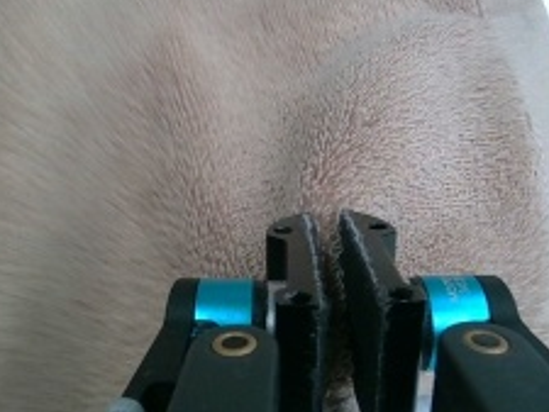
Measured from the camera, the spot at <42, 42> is 16.9 cm away.
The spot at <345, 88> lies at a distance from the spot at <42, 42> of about 9.6 cm.
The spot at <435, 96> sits 15.3 cm from the camera.
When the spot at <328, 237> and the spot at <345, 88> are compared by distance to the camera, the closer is the spot at <328, 237>.
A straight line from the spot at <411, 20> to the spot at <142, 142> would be 9.3 cm long.
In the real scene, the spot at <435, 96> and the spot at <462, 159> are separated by 2.3 cm, point to point.
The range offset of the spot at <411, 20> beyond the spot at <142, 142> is 2.5 cm.
